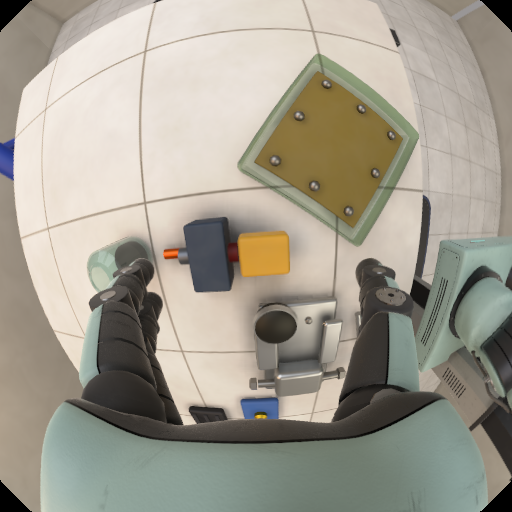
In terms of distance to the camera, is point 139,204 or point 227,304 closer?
point 139,204

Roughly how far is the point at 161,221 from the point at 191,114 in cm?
16.3

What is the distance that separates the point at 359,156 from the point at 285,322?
0.844 ft

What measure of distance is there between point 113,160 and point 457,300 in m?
0.671

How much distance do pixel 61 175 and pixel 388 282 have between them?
50.2 cm

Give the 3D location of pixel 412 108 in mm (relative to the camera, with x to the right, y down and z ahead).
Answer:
(270, -255, 214)

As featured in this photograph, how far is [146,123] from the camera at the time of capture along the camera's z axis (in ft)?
0.757

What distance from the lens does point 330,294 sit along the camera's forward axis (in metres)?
0.315

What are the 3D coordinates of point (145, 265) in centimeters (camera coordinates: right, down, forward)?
(-8.3, 0.7, 13.8)

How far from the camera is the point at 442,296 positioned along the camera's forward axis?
299 millimetres

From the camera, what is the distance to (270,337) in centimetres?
27.6

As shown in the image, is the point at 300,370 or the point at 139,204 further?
the point at 300,370

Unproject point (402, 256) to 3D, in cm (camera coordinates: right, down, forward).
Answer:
(25.7, 0.1, 29.6)

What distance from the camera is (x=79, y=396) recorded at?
1.106 metres

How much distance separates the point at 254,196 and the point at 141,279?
0.191 m

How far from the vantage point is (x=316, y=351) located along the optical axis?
334 mm

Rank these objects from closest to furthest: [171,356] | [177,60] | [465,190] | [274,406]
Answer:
[177,60] → [171,356] → [274,406] → [465,190]

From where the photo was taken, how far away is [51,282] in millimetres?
313

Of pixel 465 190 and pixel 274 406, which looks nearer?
pixel 274 406

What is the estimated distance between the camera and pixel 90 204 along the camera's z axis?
26.5 centimetres

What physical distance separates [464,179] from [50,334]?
3580mm

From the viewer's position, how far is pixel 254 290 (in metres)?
0.312

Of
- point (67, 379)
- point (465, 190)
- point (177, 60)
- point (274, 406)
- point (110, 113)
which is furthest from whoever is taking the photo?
point (67, 379)
